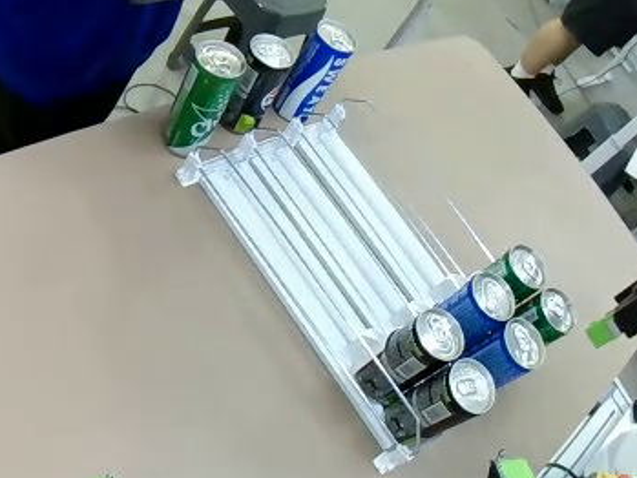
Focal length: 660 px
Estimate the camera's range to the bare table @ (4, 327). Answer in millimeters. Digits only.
525
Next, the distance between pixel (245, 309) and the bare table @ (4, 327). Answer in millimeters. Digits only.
234
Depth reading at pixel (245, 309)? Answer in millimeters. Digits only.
647
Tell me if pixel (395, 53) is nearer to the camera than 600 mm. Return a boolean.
False
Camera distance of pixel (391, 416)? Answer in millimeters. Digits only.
638
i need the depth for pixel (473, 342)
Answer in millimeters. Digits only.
629
